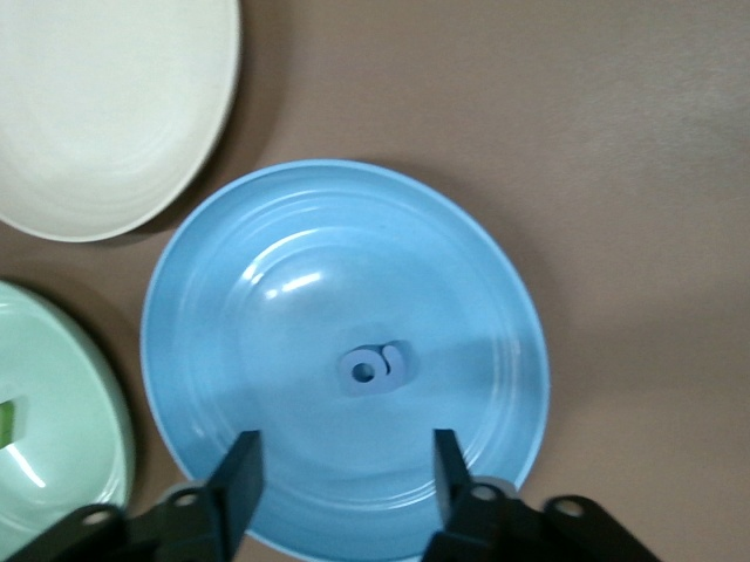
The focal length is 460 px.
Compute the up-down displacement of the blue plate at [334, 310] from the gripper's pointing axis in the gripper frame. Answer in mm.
Up 38 millimetres.
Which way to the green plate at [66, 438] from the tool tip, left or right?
Left.
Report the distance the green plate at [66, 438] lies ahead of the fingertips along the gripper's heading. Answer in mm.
121 millimetres.
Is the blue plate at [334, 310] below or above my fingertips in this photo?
Above.
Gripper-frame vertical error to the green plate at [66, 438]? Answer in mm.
Down 54 millimetres.
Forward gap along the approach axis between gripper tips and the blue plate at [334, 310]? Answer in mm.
71 millimetres.
